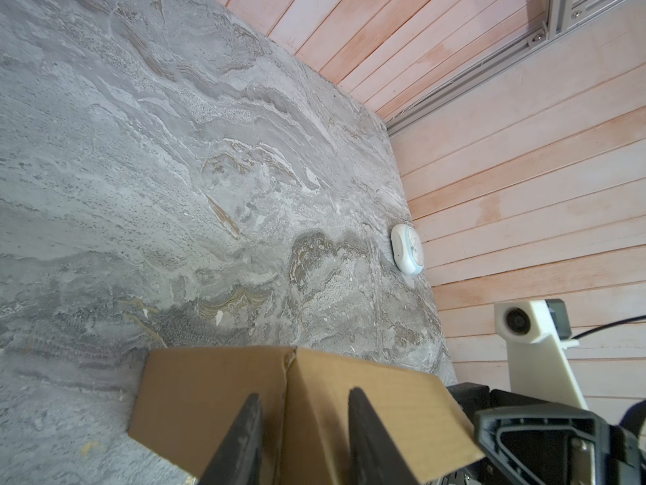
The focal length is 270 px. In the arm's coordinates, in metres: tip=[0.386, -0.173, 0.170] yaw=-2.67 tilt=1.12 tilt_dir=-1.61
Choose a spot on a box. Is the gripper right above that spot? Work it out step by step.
Box: at (198, 384)
Spot straight below the gripper: (287, 406)
Offset right in the image ≈ 0.002 m
Offset up in the image ≈ 0.008 m
Image right, in the arm's axes = (cos(yaw), sin(yaw)) = (cos(-2.67), sin(-2.67)) = (-0.891, -0.454)
Image up, in the arm's axes = (-sin(yaw), cos(yaw)) = (0.454, -0.891)
Move = offset right * image right + offset up * image up = 0.002 * (-0.891, -0.454) + 0.008 * (0.454, -0.891) = (0.002, -0.008) m
New position = tip + move = (0.386, -0.173) + (0.002, -0.008) = (0.388, -0.181) m
Length of the move = sqrt(0.002^2 + (-0.008)^2) = 0.008 m
Lined up (within 0.02 m)? 0.008 < 0.02, so yes
